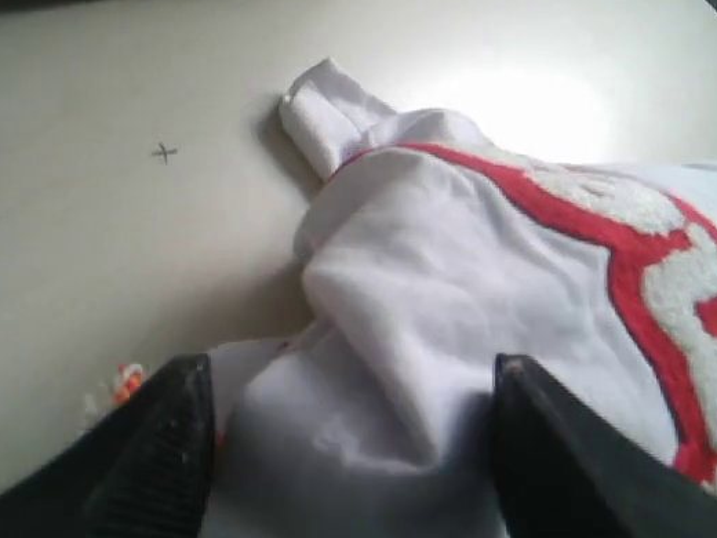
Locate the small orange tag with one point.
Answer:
(123,385)

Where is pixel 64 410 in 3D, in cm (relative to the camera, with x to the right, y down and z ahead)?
(-7.1, 3.4, 16.8)

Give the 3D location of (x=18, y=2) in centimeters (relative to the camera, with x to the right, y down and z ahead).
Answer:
(-11.3, -8.8, 22.0)

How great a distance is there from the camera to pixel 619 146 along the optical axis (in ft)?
1.394

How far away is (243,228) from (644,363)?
5.12 inches

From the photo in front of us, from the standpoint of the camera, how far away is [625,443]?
0.089 meters

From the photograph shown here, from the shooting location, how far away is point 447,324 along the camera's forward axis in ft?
0.415

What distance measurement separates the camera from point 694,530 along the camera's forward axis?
0.228ft

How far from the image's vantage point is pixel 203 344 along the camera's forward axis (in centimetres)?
19.6

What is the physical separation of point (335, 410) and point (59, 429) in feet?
0.274

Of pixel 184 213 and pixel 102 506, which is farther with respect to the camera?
pixel 184 213

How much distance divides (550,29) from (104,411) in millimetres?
400

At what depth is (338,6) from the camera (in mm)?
327

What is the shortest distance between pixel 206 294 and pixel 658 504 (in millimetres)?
153

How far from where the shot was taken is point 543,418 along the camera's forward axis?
0.095 m

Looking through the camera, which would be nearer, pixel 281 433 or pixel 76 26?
pixel 281 433

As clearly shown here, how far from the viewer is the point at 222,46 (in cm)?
26.5

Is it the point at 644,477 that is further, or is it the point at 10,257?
the point at 10,257
